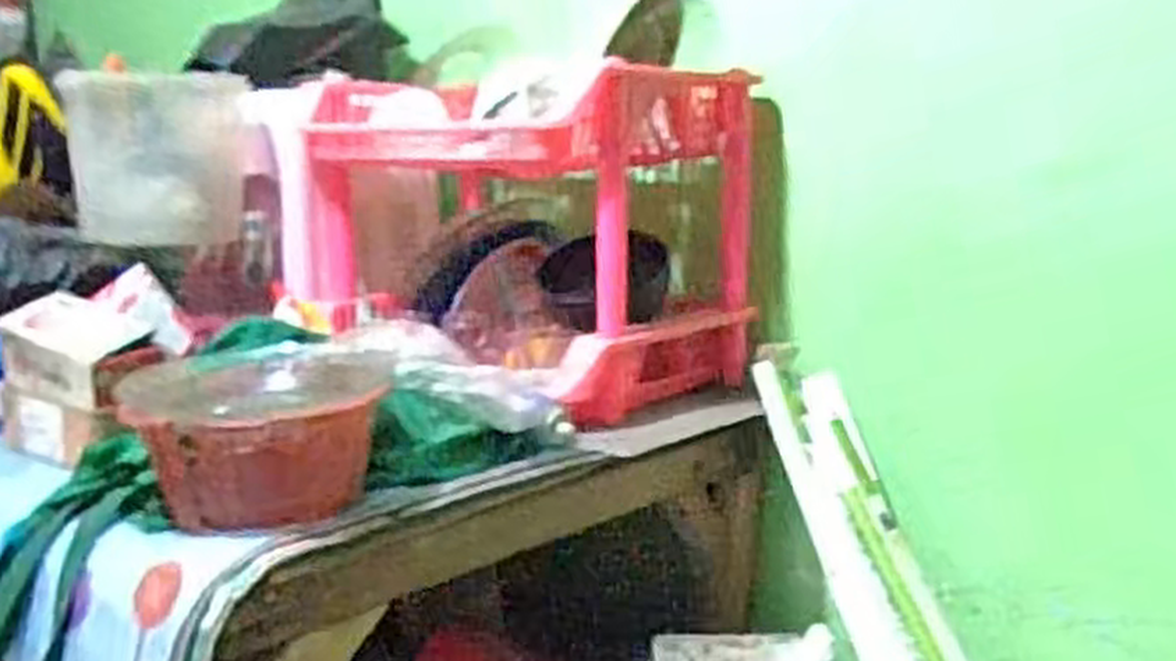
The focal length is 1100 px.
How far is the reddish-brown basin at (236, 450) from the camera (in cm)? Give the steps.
Endpoints: (114, 410), (392, 382)
Actual size ≈ 22.4 cm
Apparent size = √((392 − 114)² + (410 − 382)²) = 279 px
Distance from the camera = focal length × actual size ÷ apparent size = 1100 × 22.4 ÷ 279 = 88.3 cm
